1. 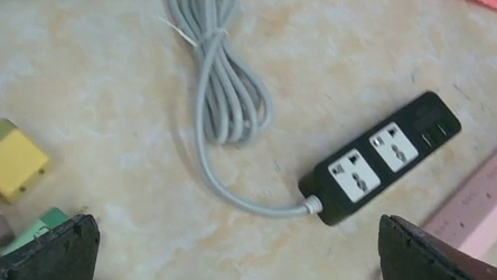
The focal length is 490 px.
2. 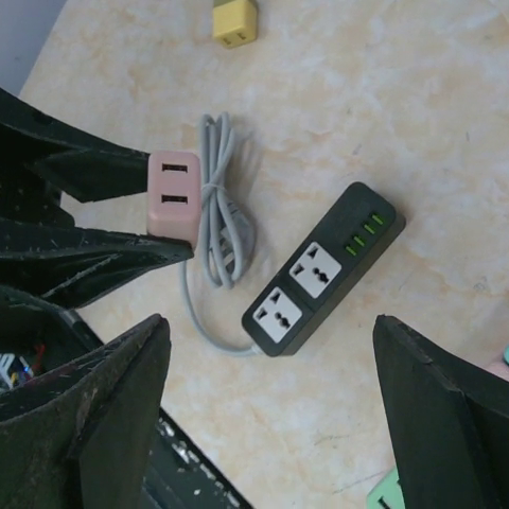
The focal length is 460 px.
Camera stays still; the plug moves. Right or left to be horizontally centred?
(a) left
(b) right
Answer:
(b) right
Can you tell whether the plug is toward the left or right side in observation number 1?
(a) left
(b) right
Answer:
(b) right
